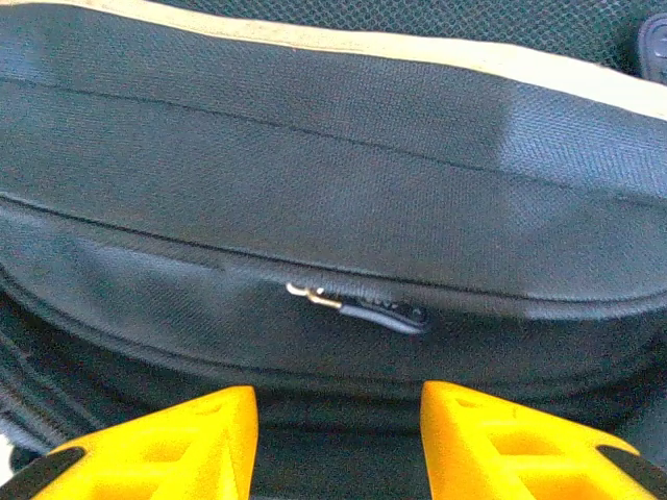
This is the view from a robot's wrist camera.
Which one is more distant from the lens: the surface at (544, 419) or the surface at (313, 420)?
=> The surface at (313, 420)
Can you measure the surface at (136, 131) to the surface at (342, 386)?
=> About 9.1 centimetres
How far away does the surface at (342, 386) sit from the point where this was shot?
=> About 11.5 centimetres
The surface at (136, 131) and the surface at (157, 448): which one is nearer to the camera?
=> The surface at (157, 448)
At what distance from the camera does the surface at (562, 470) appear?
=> About 5.9 centimetres
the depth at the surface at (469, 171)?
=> About 10.5 centimetres
